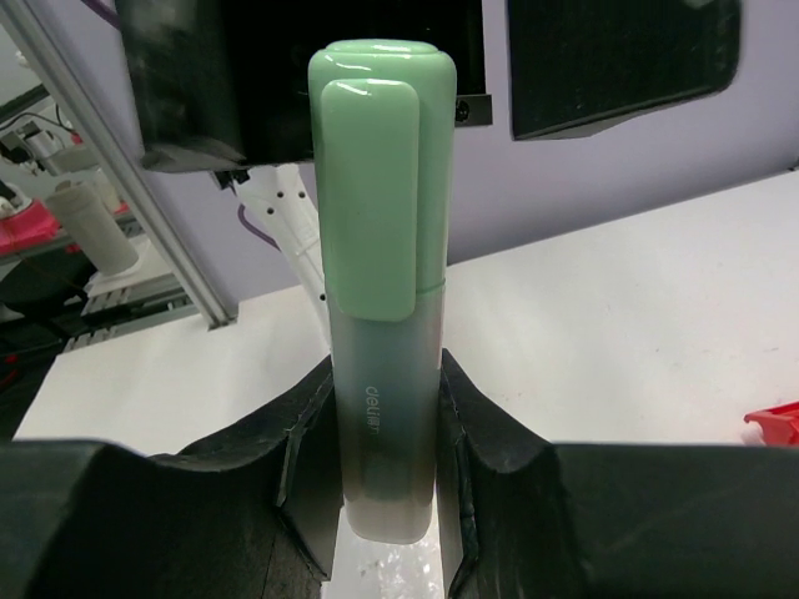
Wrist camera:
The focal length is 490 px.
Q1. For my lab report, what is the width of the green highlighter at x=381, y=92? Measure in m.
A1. roughly 0.023 meters

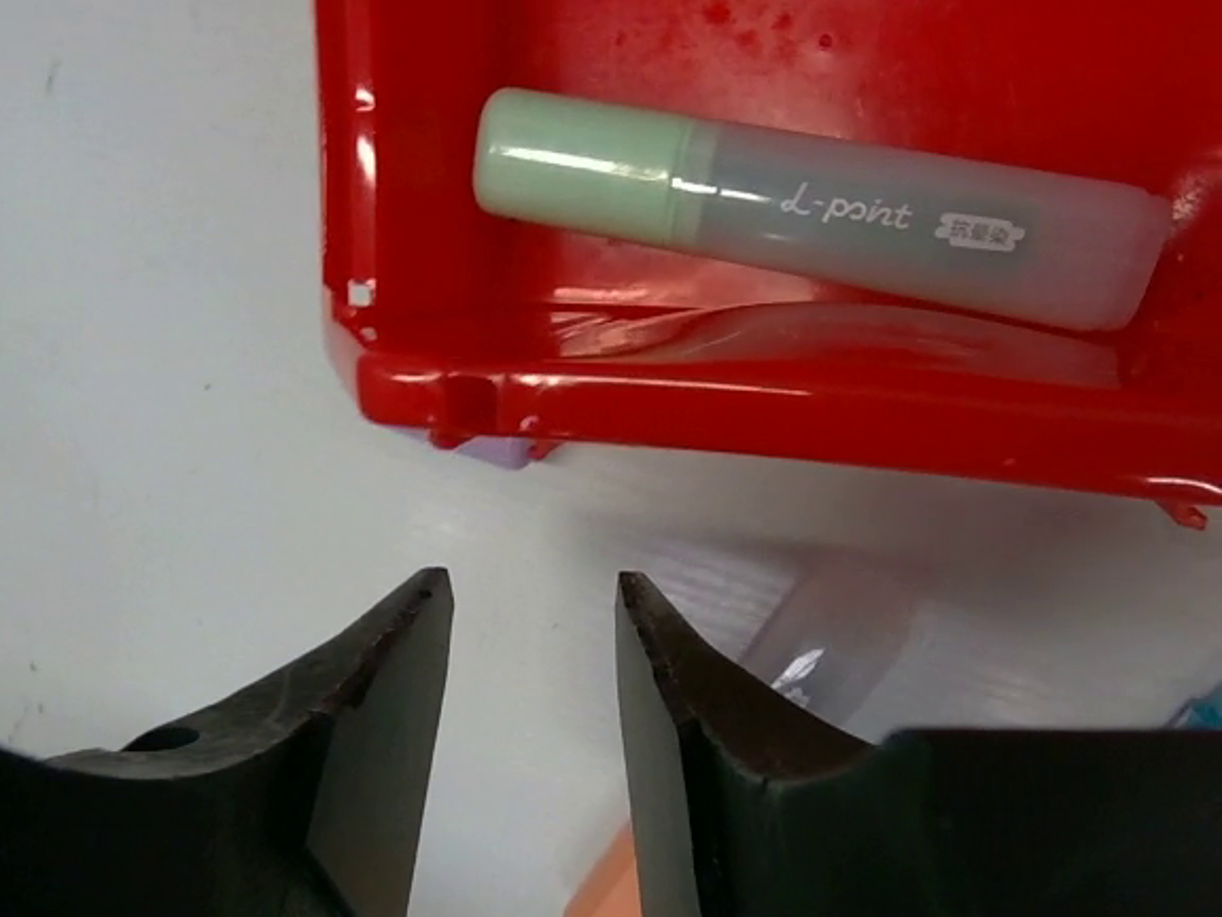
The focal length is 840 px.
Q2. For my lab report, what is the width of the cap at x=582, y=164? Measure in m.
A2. roughly 0.022 meters

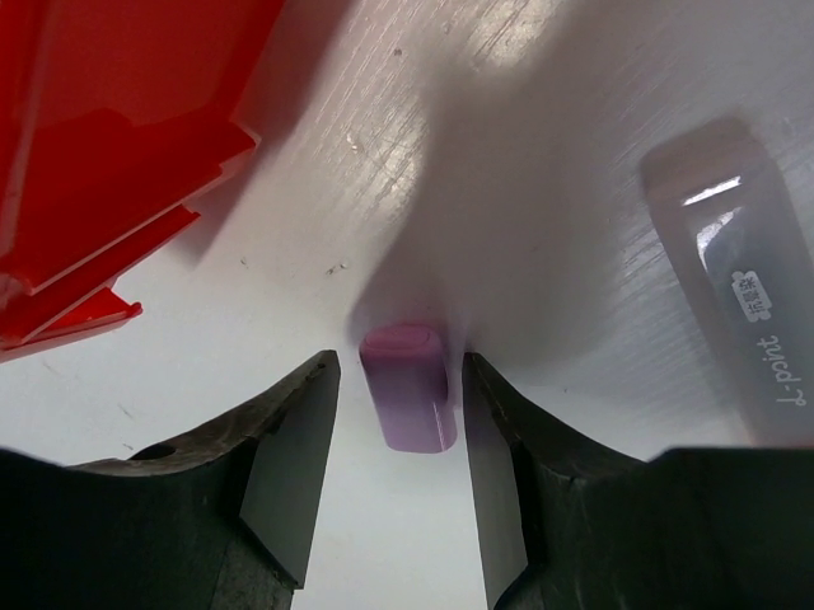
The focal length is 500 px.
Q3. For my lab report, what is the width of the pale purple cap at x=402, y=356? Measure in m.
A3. roughly 0.023 meters

